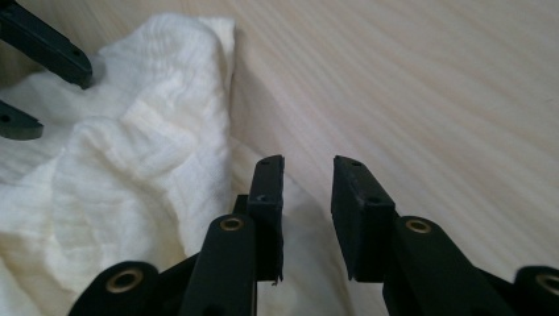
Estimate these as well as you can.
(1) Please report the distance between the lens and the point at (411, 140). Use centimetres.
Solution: Roughly 14 cm.
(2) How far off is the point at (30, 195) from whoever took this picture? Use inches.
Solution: Somewhere near 4 in.
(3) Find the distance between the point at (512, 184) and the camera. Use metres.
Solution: The camera is 0.13 m from the point at (512, 184).
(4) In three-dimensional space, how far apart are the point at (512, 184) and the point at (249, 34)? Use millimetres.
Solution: roughly 163 mm
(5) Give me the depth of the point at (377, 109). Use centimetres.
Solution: It's about 15 cm away.
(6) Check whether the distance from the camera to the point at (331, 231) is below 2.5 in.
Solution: No.
